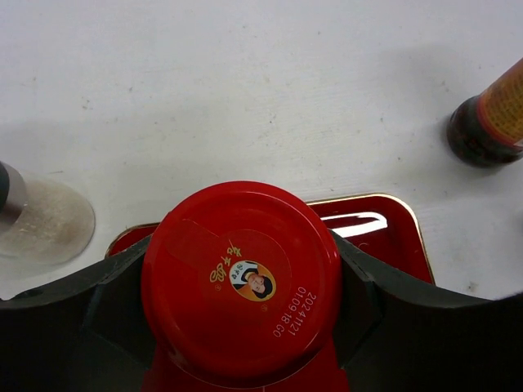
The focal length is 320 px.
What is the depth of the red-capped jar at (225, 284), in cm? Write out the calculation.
Physical size ≈ 6.4 cm
Opposite edges: (141, 284), (341, 284)
Apparent size = 341 - 141 = 200 px
Distance = focal length * physical size / apparent size = 320 * 6.4 / 200 = 10.2 cm
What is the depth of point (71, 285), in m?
0.082
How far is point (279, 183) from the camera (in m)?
0.273
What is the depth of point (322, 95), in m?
0.299
